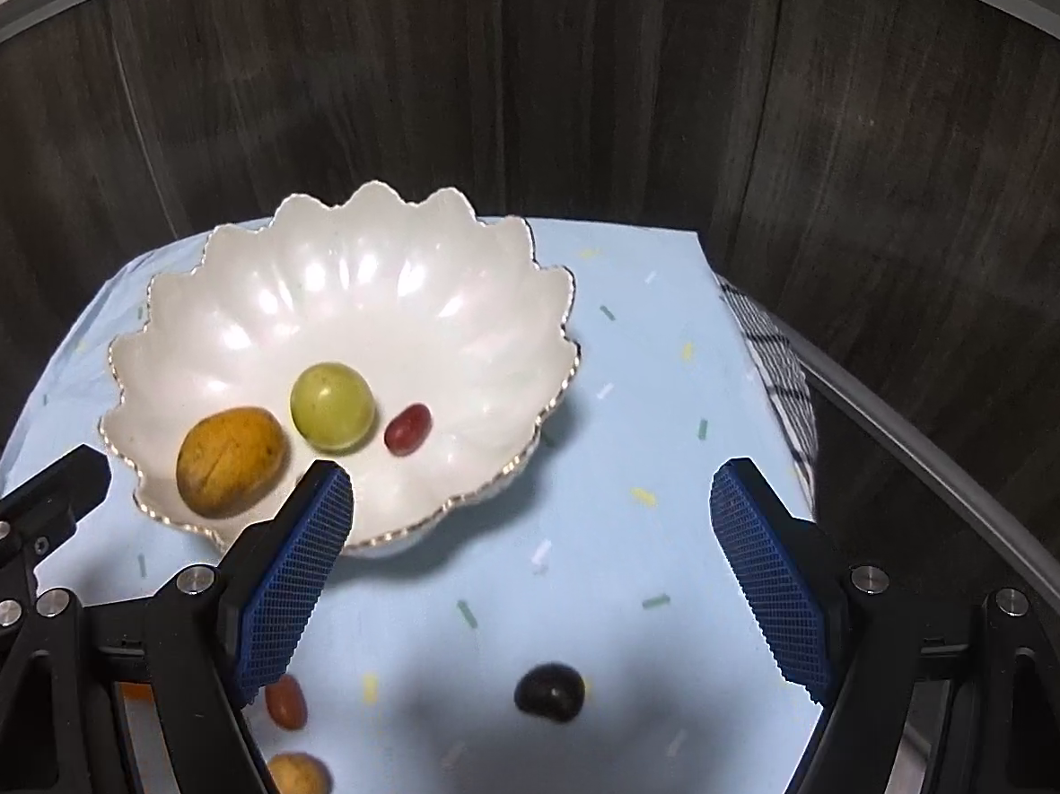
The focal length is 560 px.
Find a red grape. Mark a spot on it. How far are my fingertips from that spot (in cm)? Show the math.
Where the fingertips would meet: at (534, 469), depth ≈ 12.9 cm
Red grape: at (407, 428), depth ≈ 29.3 cm
Ahead = object depth − fingertip depth = 29.3 − 12.9 = 16.4 cm
Right of the fingertips ≈ -6.8 cm
Down from the fingertips ≈ 2.4 cm
Straight-line distance = √(ahead² + right² + down²) = √(16.4² + (-6.8)² + 2.4²) = 17.9 cm
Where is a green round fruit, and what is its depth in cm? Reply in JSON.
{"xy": [332, 405], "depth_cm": 27.7}
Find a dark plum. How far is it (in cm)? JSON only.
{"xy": [550, 690], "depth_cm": 18.7}
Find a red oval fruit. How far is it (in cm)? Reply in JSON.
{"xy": [287, 699], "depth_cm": 18.6}
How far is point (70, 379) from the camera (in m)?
0.324
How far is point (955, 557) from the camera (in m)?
0.333
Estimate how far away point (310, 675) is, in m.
0.205
